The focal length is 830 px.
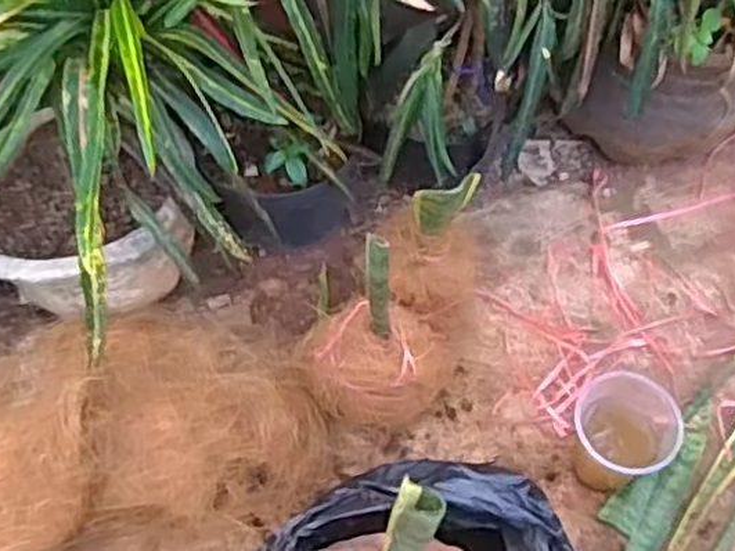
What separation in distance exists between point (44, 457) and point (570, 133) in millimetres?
680

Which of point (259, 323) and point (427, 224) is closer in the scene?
point (427, 224)

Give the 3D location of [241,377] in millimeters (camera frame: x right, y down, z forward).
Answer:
(-115, 93, 763)

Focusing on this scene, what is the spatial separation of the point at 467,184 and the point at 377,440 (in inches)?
10.56

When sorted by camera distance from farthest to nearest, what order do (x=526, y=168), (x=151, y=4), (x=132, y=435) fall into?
(x=526, y=168) > (x=132, y=435) > (x=151, y=4)

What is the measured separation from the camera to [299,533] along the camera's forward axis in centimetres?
62.4

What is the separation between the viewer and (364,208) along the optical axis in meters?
0.928

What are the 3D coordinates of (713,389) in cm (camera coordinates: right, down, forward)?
(35.5, 11.7, 83.3)

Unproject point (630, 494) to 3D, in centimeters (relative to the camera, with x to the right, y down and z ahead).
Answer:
(25.0, 20.9, 77.6)

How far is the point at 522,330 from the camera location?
879 mm

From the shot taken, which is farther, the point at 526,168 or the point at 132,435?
the point at 526,168

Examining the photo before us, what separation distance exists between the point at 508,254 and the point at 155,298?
0.384 meters

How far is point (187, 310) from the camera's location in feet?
2.760

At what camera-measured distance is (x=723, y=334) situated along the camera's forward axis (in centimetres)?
87.3

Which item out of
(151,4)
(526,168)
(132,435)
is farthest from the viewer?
(526,168)

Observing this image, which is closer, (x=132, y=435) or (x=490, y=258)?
(x=132, y=435)

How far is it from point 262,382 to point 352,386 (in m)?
0.082

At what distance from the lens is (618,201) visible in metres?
0.961

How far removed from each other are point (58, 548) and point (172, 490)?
0.374ft

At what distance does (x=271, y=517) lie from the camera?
2.508 ft

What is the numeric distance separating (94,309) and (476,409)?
37.8cm

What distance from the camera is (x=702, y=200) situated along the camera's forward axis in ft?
3.202

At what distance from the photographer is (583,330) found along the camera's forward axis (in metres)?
0.872
